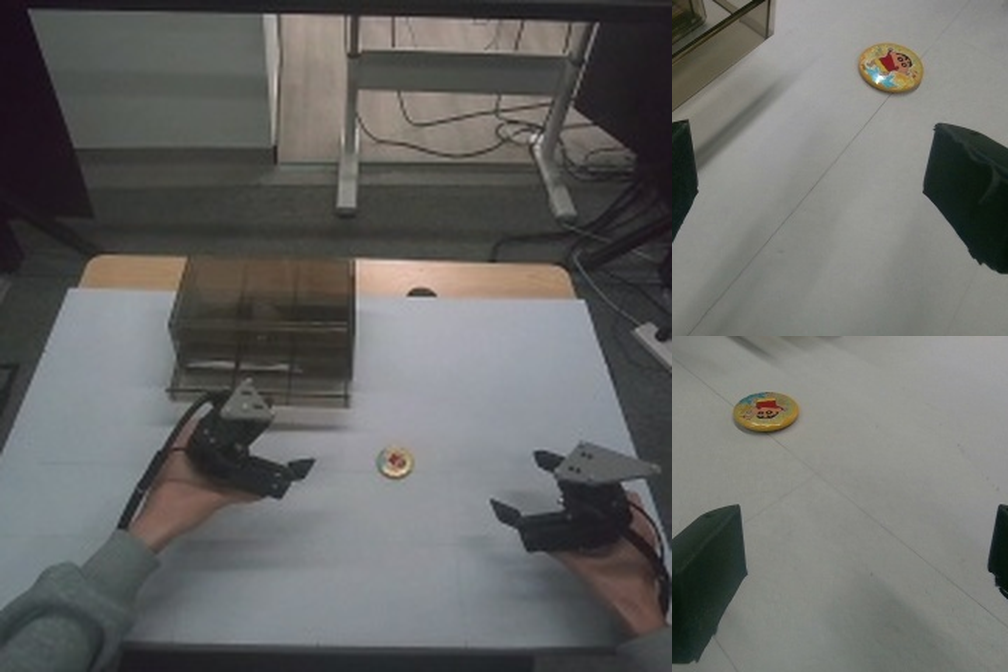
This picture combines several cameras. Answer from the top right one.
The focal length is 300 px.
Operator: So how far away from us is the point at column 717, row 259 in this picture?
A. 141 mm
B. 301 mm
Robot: A
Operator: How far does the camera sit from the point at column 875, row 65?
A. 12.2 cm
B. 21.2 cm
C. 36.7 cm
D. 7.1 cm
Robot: B
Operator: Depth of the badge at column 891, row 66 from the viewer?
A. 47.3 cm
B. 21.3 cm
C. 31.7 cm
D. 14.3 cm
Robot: B
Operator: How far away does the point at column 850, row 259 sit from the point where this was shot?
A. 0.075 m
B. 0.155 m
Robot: B
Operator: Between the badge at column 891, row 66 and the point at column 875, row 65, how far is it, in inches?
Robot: 0.4 in.
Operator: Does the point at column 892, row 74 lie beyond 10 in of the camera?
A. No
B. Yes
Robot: A
